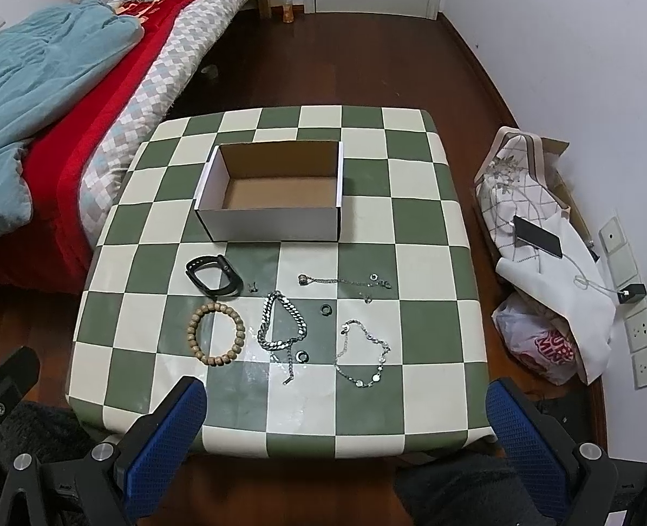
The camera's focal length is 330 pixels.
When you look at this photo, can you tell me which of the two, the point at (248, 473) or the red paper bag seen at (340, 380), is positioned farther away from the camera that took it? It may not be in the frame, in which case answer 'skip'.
skip

Work out how far the point at (606, 186) is from the camera's viewpoint. Report lengths in inches.
Approximately 25.8 in.

Find a checkered table and give the pixel. It may not be in the frame, in which case answer 'skip'.
(424, 262)

